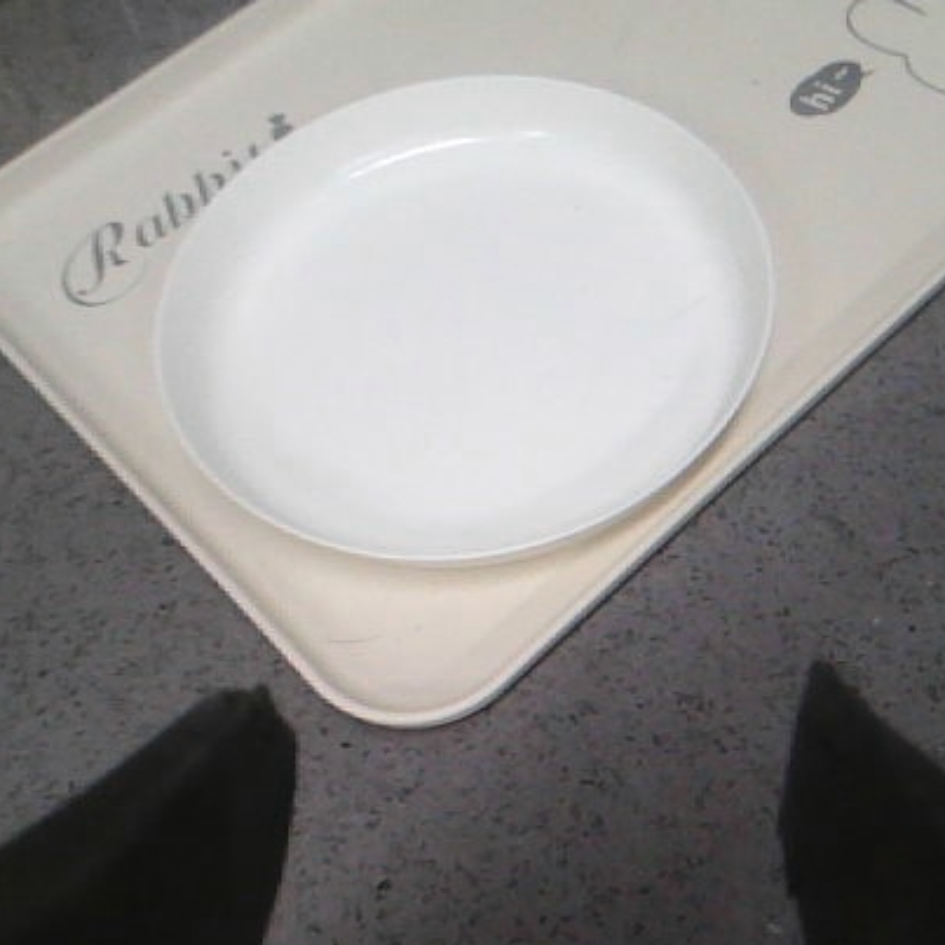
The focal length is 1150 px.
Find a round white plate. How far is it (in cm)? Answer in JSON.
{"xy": [467, 317], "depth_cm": 35.6}
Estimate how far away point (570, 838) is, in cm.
27.7
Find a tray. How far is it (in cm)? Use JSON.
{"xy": [882, 130], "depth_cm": 38.2}
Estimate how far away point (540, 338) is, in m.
0.35
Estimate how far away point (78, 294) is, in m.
0.38
